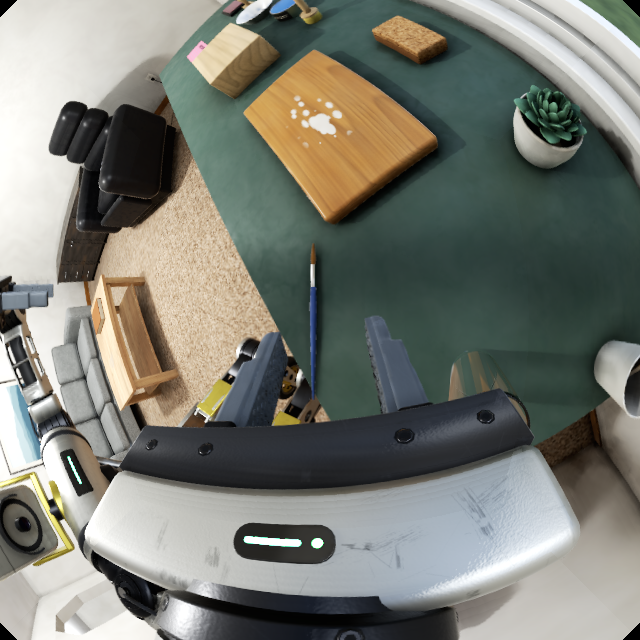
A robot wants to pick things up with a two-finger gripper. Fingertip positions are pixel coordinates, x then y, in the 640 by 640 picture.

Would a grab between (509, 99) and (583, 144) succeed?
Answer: Yes

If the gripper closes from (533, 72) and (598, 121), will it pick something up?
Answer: No

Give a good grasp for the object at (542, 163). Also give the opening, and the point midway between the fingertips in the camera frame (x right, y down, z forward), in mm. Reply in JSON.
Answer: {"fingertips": [[515, 92], [585, 142]], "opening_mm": 90, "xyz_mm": [236, -208, 136]}

